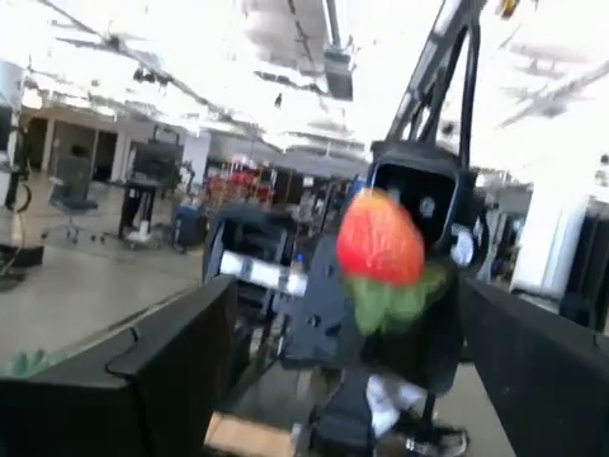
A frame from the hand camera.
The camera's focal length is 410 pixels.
<question>Now find how far the point at (161, 356) is from the point at (69, 136). Answer in cm.</question>
<answer>624</answer>
<question>how far between the strawberry at (381, 241) and the point at (130, 250)
Answer in cm.</question>
<answer>580</answer>
<question>How far does the strawberry at (381, 241) lie from the point of view of this shot in cm?</question>
<answer>10</answer>
<question>Please compare the point at (161, 356) and the point at (190, 136) and say which is nearer to the camera.</question>
<answer>point at (161, 356)</answer>
<question>how far away is the point at (14, 284) from the point at (508, 335)
Answer in cm.</question>
<answer>440</answer>
<question>From where this photo was taken, how far away is the point at (80, 151) in cm?</question>
<answer>542</answer>
<question>More than 10 cm between the camera and the point at (508, 335)?</question>
<answer>no</answer>
<question>What's the depth of the point at (69, 136) in this frame in cm?</question>
<answer>538</answer>
